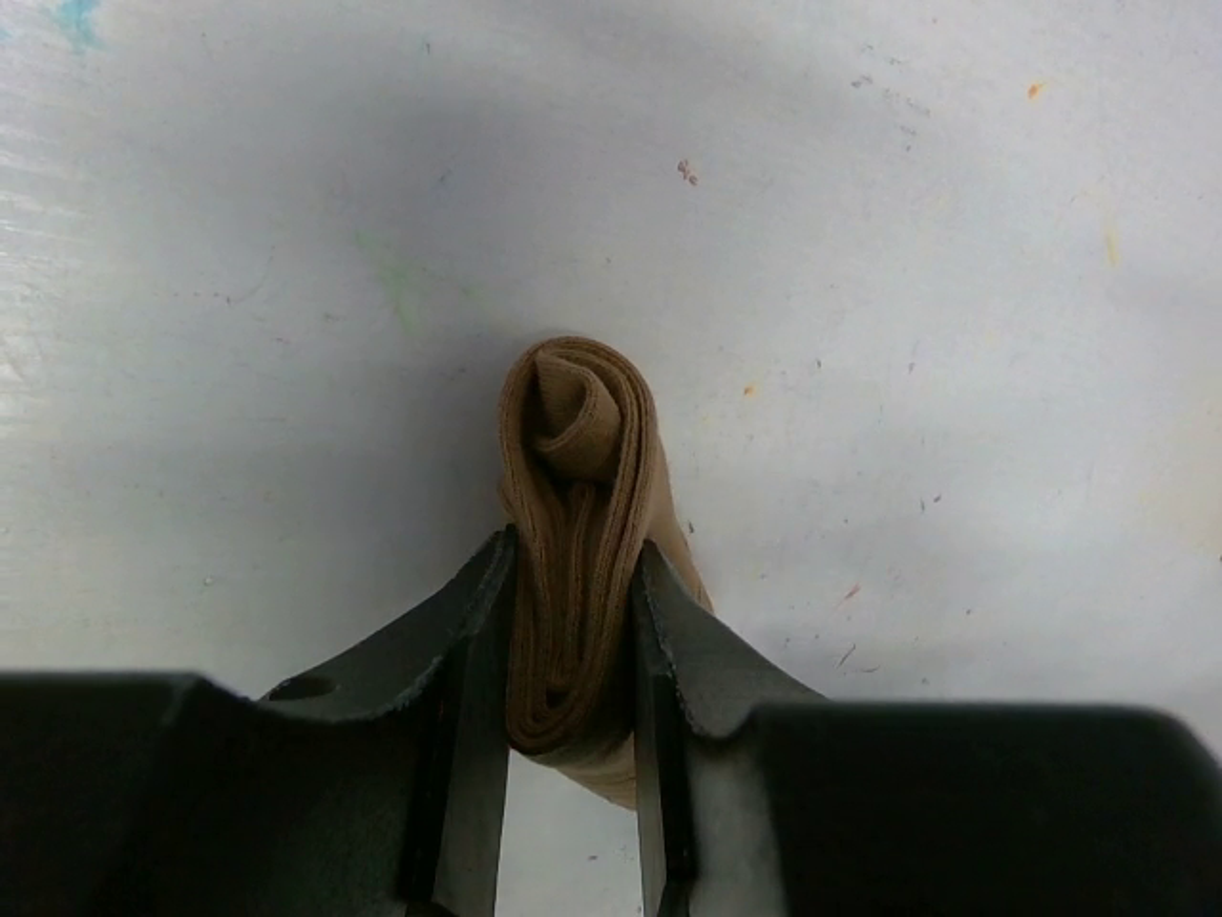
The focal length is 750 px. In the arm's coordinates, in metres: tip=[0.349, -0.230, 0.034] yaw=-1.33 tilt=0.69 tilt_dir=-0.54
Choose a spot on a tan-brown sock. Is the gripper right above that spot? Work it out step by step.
Tan-brown sock: pixel (587, 482)
Spot straight below the gripper: (529, 504)
Offset right in the picture ≈ 0.004 m
Offset up in the picture ≈ 0.015 m
Picture right, in the arm's axes = (cos(yaw), sin(yaw)) = (cos(-1.33), sin(-1.33)) = (0.238, -0.971)
Picture up, in the arm's axes = (-sin(yaw), cos(yaw)) = (0.971, 0.238)
Move = offset right × picture right + offset up × picture up = 0.004 × (0.238, -0.971) + 0.015 × (0.971, 0.238) = (0.016, 0.000) m
New position = tip + move = (0.349, -0.230) + (0.016, 0.000) = (0.365, -0.230) m
Length of the move = √(0.016² + 0.000²) = 0.016 m
Lined up (within 0.02 m)? 0.016 < 0.02, so yes
